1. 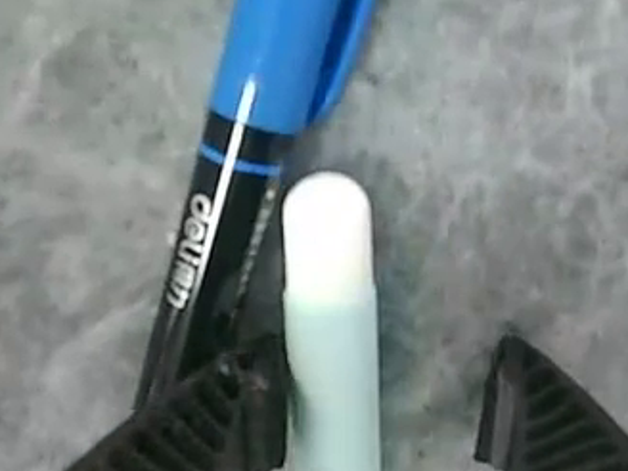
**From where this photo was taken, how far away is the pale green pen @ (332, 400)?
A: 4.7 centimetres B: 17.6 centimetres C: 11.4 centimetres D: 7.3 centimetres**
C

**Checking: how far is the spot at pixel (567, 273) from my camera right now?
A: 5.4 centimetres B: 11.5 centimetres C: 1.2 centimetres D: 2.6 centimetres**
B

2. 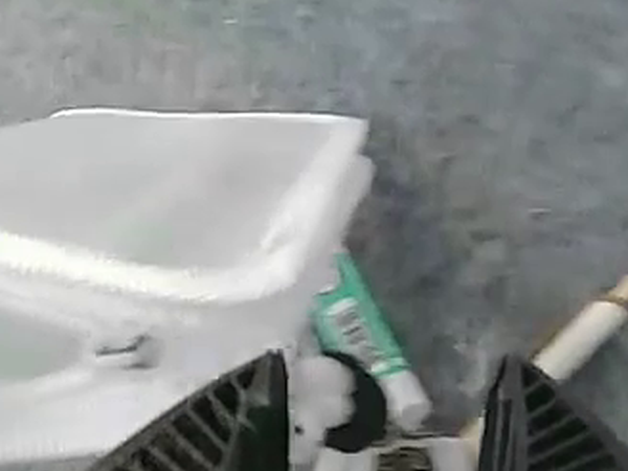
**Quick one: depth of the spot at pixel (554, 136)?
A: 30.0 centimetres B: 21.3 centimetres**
A

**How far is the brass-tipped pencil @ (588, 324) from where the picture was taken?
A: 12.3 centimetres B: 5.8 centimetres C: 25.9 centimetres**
C

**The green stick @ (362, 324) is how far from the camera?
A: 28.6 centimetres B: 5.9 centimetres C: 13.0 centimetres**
A

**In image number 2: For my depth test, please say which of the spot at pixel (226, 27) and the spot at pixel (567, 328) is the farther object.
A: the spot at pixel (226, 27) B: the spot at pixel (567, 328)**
A

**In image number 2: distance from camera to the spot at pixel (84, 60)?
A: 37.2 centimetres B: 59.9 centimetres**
A

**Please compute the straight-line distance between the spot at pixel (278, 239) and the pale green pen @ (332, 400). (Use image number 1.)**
2.3 centimetres.

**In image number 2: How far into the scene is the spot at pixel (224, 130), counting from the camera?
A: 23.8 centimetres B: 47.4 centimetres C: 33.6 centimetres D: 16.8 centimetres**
C

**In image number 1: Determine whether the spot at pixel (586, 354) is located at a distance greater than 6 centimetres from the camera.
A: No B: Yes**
B

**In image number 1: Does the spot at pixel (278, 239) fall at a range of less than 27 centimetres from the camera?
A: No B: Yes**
B

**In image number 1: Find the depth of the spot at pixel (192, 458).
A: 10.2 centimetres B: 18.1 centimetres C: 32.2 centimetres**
A

